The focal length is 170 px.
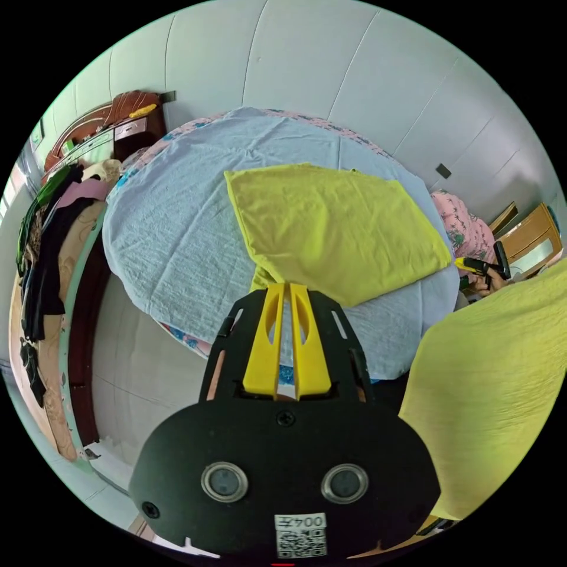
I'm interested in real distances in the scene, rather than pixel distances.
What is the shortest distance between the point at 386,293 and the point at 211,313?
38.6 cm

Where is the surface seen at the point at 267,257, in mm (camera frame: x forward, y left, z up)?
(298, 32, 58)

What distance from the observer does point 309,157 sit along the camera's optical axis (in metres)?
0.51

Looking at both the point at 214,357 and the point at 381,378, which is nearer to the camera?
the point at 214,357

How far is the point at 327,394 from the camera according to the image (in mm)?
61

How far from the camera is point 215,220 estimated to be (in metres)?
0.33

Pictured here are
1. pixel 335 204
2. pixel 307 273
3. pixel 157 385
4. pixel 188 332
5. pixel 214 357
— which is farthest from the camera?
pixel 157 385

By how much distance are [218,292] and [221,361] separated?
0.24 meters

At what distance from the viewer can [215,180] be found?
1.233 ft

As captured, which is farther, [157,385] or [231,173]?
[157,385]

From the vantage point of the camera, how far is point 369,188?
49.7cm

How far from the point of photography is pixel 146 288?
252 mm

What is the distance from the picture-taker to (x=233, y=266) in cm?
30.9

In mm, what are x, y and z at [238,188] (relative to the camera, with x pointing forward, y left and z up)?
(351, 113, 244)

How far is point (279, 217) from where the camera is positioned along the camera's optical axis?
354 mm

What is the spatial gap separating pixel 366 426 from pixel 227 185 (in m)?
0.47

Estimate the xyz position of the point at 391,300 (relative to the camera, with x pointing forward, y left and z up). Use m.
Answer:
(0.358, -0.256, -0.028)

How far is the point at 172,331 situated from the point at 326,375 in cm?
28.5

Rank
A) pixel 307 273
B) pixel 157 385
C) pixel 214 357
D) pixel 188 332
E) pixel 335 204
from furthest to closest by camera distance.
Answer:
pixel 157 385 > pixel 335 204 > pixel 307 273 > pixel 188 332 > pixel 214 357

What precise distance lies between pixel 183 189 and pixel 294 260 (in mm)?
359

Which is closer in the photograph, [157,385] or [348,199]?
[348,199]

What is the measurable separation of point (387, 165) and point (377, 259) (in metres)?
0.76

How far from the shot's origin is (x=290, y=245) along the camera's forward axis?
13.13 inches
